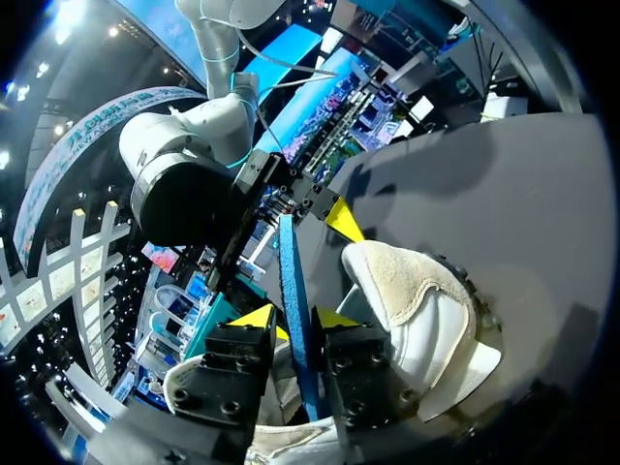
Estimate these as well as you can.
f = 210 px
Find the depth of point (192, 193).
0.13 metres

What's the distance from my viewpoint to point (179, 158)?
0.12 metres

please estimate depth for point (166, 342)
4.18 metres

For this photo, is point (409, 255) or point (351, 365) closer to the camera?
point (351, 365)

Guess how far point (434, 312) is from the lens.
0.07 metres

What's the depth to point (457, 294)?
0.07 metres

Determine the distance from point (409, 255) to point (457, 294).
0.03 metres

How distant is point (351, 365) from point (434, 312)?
0.04 metres

